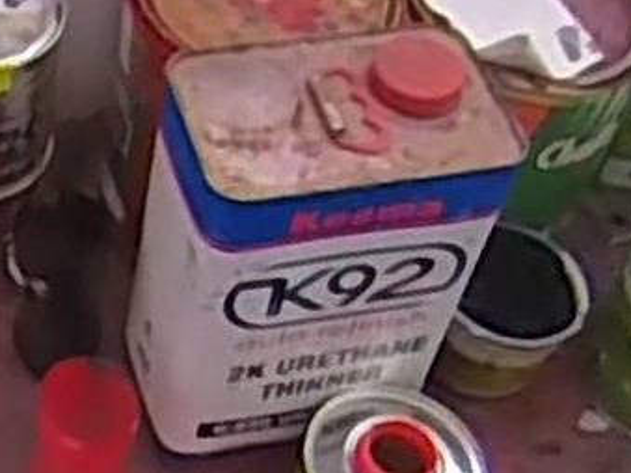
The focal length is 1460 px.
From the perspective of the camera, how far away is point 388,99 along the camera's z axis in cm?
75.7

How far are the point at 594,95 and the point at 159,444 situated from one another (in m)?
0.332

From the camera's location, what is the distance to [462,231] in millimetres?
784

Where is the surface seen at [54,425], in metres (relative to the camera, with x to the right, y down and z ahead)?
(-0.136, 0.100, 0.761)

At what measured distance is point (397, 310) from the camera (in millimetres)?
826

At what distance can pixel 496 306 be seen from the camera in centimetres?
96.3

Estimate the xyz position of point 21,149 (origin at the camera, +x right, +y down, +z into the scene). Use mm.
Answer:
(-170, -50, 835)

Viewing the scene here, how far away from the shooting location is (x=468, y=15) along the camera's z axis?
92.7cm

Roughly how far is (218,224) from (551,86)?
26.9 centimetres

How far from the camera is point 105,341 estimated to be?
867 mm

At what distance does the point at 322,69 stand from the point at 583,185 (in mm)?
325

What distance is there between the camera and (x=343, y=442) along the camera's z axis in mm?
867

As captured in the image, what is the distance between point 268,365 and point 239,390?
0.082 ft

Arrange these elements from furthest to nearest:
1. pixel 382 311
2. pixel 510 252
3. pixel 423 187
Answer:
pixel 510 252
pixel 382 311
pixel 423 187

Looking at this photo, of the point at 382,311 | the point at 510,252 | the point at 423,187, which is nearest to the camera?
the point at 423,187

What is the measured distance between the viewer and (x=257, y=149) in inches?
28.52

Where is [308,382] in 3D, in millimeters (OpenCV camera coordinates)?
(-5, 83, 850)

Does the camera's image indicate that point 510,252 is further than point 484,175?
Yes

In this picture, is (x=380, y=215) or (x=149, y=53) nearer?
(x=380, y=215)

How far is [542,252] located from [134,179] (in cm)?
26.2

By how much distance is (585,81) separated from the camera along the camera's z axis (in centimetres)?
90.5

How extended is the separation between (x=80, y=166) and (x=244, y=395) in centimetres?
27.7
